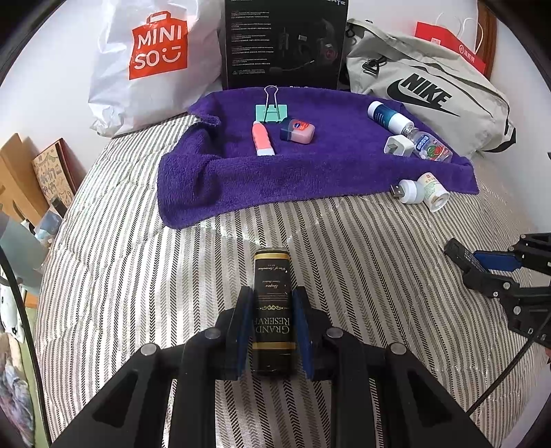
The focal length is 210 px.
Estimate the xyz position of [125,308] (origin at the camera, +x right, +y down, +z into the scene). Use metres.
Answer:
(-0.101, 0.048, 0.115)

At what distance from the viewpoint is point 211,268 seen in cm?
13.6

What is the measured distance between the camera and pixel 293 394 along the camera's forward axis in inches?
3.61

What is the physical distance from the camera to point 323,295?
0.127 meters

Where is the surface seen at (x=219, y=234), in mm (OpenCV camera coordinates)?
(-39, -3, 153)

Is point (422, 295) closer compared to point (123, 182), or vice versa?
point (422, 295)

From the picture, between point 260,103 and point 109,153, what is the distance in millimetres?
248

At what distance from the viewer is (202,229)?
0.156 m

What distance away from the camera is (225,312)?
98 mm

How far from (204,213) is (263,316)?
0.301ft

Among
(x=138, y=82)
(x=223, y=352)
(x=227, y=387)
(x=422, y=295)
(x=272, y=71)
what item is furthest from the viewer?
(x=272, y=71)

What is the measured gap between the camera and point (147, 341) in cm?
10.5

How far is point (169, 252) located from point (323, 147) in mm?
188

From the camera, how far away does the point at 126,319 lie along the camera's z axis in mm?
111

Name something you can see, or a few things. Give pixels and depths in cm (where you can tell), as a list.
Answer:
- white tape roll (435, 193): 15.6 cm
- black box (286, 45)
- pink tin (298, 130): 20.4 cm
- Nike bag (430, 93)
- white charger plug (398, 145): 19.6 cm
- purple towel (293, 172): 15.2 cm

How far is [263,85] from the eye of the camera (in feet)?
0.998

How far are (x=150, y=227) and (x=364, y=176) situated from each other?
18.5 centimetres

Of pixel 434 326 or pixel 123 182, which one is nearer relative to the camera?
pixel 434 326
